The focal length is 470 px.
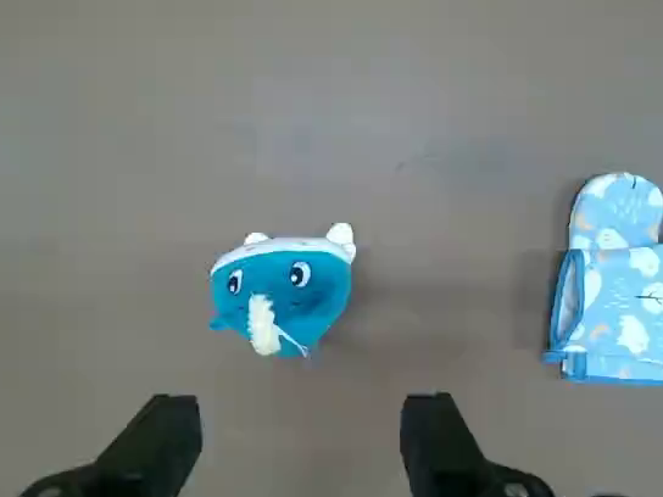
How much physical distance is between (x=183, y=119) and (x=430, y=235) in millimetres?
337

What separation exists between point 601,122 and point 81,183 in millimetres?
647

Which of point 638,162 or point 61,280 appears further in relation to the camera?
point 61,280

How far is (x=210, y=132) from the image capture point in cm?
58.3

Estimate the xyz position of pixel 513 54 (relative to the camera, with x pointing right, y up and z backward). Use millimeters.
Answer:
(217, 232, -561)

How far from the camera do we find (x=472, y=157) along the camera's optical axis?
57.7 centimetres

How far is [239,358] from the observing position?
2.020ft

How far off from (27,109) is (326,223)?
39.7cm

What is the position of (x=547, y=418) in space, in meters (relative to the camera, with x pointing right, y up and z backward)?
(0.286, -0.225, -0.612)

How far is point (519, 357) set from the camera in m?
0.604

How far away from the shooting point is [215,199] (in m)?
0.592

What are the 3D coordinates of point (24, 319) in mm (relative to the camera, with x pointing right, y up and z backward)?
(-405, -94, -619)

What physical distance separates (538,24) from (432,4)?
0.420 feet

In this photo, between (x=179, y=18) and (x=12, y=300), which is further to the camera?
(x=12, y=300)

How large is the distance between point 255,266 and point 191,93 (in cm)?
27.1

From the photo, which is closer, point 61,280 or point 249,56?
point 249,56

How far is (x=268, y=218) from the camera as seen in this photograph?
593 millimetres

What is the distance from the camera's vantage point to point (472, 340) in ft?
1.979

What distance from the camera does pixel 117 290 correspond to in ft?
2.002

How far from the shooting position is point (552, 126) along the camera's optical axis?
56.9 centimetres

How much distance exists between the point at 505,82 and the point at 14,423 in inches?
30.73
